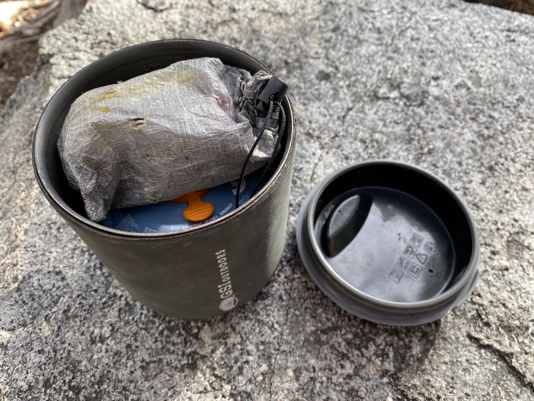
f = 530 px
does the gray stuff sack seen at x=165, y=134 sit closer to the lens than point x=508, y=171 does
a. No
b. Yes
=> b
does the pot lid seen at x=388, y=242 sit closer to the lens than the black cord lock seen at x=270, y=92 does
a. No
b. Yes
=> a
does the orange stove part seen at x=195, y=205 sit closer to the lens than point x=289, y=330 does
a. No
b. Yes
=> b
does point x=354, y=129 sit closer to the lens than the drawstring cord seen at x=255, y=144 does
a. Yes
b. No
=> b
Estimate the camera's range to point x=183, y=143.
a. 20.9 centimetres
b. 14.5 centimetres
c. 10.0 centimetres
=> a
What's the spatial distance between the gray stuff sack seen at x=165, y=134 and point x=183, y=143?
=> 0.8 centimetres.
